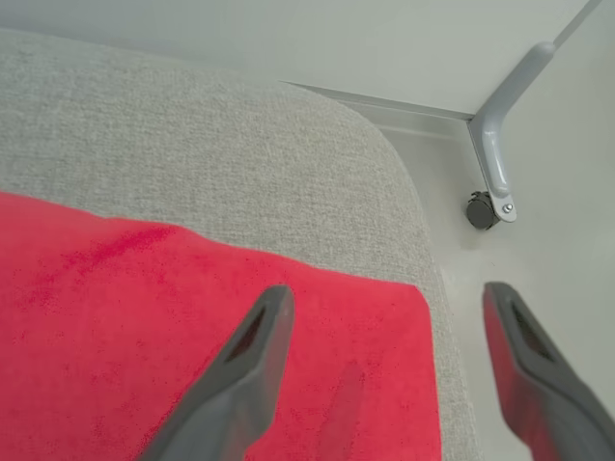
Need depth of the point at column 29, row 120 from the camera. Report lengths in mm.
The point at column 29, row 120 sits about 235 mm away.
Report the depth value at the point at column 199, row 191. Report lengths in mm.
Estimated at 246 mm.
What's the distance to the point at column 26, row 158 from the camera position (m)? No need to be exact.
0.22 m or so.
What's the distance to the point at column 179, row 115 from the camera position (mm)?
Looks like 269 mm.
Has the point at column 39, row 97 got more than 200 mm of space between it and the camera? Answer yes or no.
Yes.
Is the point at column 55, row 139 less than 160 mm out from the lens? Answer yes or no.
No.
